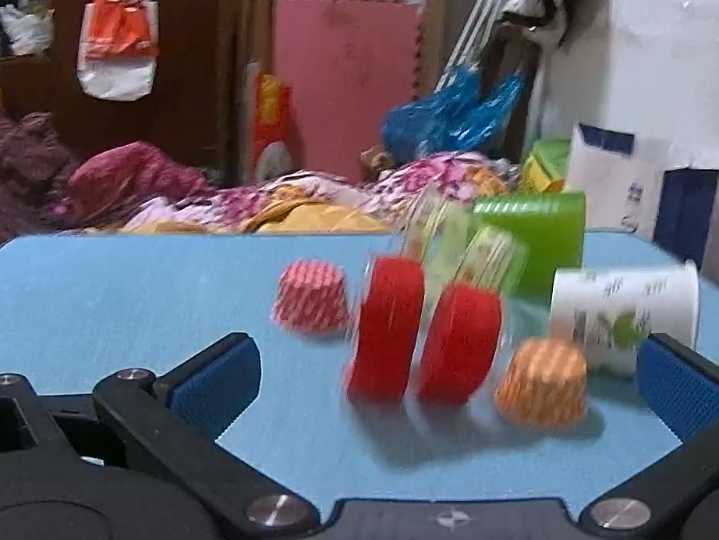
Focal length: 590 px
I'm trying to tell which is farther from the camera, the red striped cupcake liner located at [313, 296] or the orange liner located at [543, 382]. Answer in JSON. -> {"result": "red striped cupcake liner"}
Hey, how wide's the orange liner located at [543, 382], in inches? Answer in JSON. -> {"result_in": 1.7}
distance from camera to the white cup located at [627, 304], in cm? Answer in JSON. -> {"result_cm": 28.9}
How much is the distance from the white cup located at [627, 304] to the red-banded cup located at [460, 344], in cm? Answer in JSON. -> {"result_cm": 9.4}
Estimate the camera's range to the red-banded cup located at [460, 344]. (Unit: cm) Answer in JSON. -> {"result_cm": 25.6}
